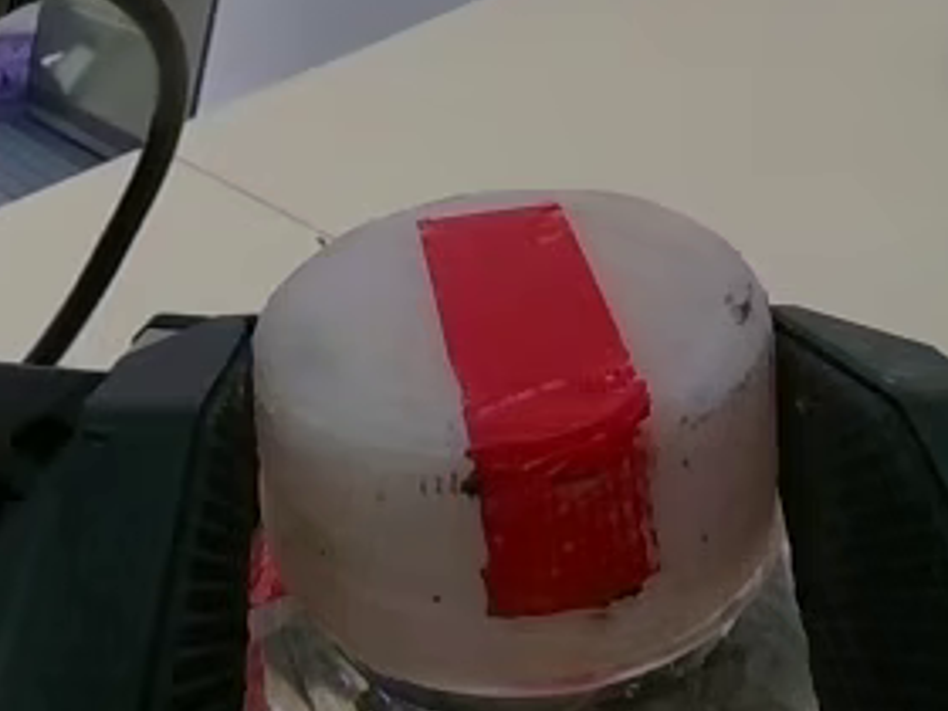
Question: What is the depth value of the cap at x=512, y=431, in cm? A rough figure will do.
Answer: Approximately 9 cm.

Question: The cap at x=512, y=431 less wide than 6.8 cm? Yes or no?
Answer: Yes.

